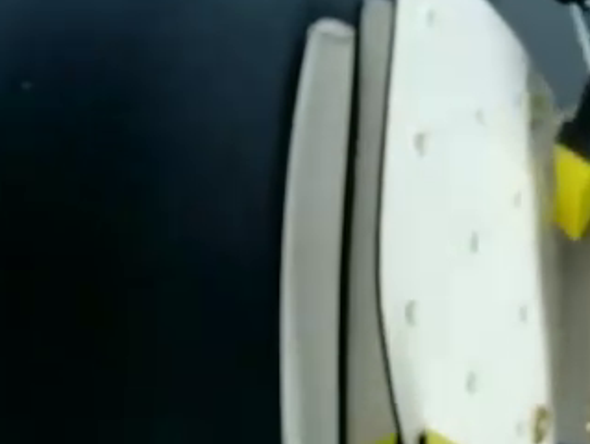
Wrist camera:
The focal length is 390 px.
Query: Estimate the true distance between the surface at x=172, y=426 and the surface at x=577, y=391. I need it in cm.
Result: 17.7cm
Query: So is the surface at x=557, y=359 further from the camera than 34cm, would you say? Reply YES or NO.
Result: NO
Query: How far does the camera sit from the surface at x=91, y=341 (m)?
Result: 0.107m
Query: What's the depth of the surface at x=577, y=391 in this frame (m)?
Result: 0.138m
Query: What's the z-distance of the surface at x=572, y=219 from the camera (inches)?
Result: 5.9in
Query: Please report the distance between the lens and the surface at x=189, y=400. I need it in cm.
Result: 11.6cm
